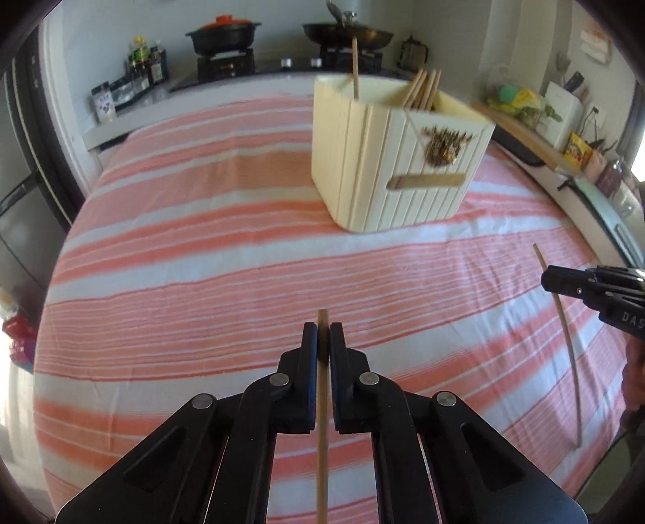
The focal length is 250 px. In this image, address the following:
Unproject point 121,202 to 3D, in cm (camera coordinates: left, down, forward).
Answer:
(26.9, -8.7, 25.1)

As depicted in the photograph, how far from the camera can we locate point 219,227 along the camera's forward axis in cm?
22.9

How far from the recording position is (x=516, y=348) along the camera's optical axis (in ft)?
0.553

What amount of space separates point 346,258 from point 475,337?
0.134m

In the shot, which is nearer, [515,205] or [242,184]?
[242,184]

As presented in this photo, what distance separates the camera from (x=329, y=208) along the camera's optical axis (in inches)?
9.83

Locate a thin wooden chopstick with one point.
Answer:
(322, 423)

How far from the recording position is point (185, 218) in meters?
0.234

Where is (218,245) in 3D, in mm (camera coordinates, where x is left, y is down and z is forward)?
(94, -20, 216)

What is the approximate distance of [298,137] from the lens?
0.352m

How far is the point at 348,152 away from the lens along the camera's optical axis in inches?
7.14

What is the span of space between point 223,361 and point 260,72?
2.285 ft

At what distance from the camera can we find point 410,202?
221mm

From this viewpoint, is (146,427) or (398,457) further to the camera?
(146,427)

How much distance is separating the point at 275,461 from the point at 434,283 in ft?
0.623

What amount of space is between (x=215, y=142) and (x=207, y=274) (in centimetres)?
26.4

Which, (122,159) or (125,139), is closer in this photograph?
(122,159)

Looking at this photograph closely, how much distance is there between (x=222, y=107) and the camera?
453 millimetres

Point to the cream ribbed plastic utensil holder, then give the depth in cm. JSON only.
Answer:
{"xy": [397, 161], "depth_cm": 17.7}
